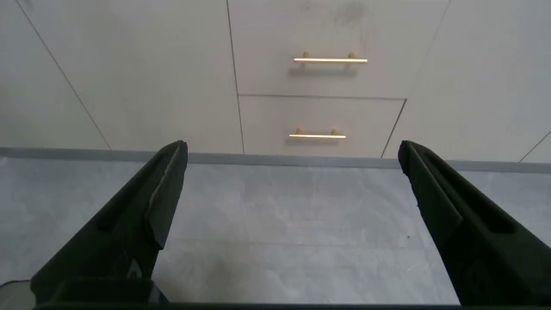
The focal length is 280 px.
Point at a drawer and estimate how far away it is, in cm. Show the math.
Pixel: (380, 29)
Edges: (233, 49), (427, 49)
Apparent size = 427 - 233 = 194 px
True size ≈ 40.5 cm
Depth = focal length × true size / apparent size = 280 × 40.5 / 194 = 58.5 cm
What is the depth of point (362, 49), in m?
0.587
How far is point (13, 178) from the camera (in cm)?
85.2
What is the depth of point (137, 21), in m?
0.550
